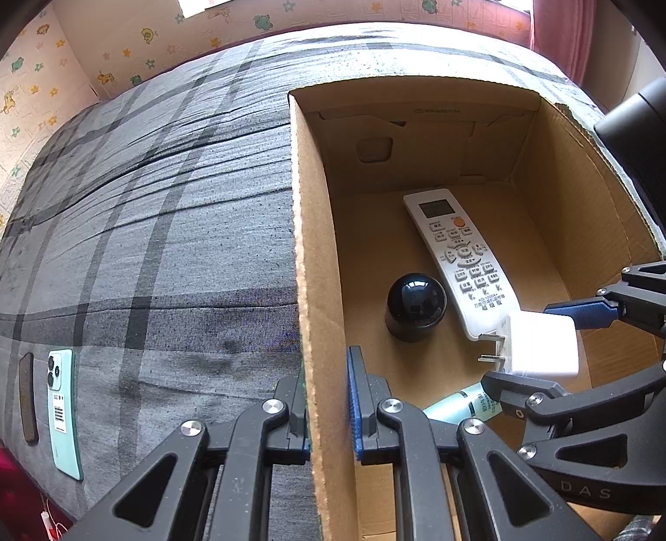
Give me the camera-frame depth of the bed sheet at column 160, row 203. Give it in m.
0.277 meters.

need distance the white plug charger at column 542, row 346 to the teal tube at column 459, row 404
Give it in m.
0.059 meters.

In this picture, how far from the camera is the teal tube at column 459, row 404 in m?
0.131 meters.

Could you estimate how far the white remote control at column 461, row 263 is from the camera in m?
0.173 meters.

